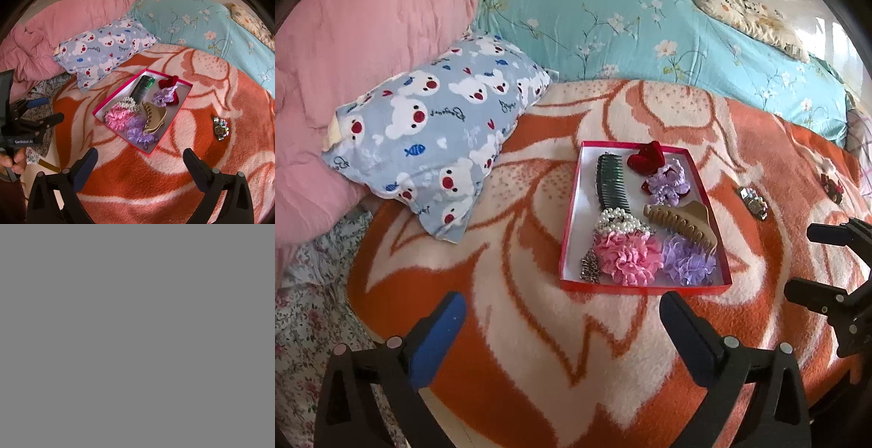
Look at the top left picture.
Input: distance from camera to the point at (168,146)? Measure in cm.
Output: Roughly 24.9 cm.
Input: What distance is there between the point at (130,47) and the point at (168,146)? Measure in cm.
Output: Roughly 50.1 cm.
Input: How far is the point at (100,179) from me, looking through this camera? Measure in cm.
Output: Roughly 21.7 cm.
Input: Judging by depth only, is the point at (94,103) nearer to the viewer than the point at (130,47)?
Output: Yes.
